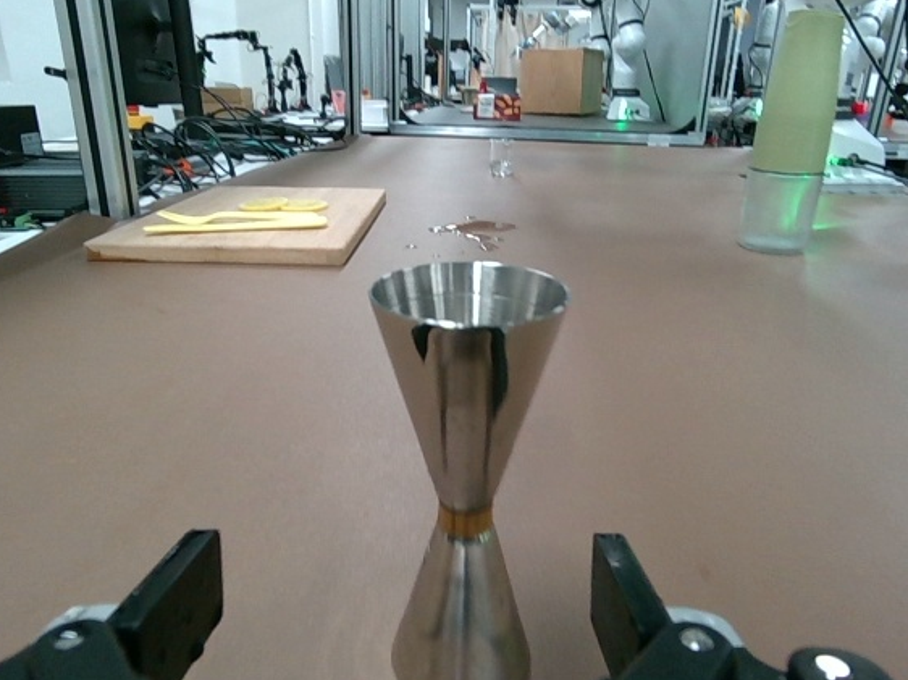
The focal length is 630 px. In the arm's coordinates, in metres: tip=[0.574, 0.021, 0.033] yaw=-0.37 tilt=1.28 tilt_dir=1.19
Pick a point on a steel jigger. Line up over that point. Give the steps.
Steel jigger: at (466, 461)
Spot straight below the gripper: (409, 543)
Offset right in the picture ≈ 0.015 m
Offset up in the picture ≈ -0.007 m (measured parallel to the ground, though from here the point appears above the landing spot)
Picture right, in the arm's axes = (cos(yaw), sin(yaw)) = (cos(-0.37), sin(-0.37)) = (0.932, -0.362)
Picture up, in the arm's axes = (-sin(yaw), cos(yaw)) = (0.362, 0.932)
Move = offset right × picture right + offset up × picture up = 0.015 × (0.932, -0.362) + (-0.007) × (0.362, 0.932) = (0.011, -0.012) m
Target = tip + move = (0.574, 0.021) + (0.011, -0.012) = (0.585, 0.009) m
Length of the move = √(0.011² + (-0.012)²) = 0.016 m
Lined up already (within 0.02 m)? 0.016 < 0.02, so yes
